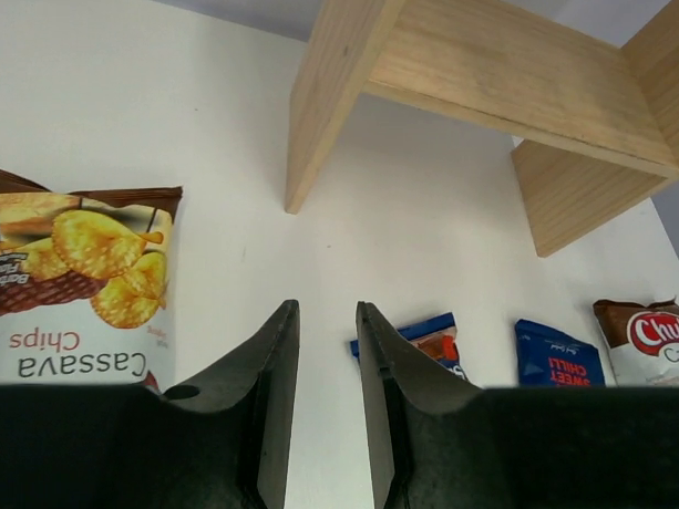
### How far away does the point at (269, 66) sit from the point where this was shot? Tell me briefly.
625 mm, roughly.

### In the actual world, the point at (511, 351) is how far from the point at (523, 4)? Tell me briefly.
Roughly 518 mm.

### Check which of the point at (308, 489) and the point at (523, 4) is farther from the camera. Answer in a sentence.
I'd go with the point at (523, 4).

### how far away is the point at (240, 27) from the camera in this shot
Answer in a sentence.
It's roughly 641 mm from the lens.

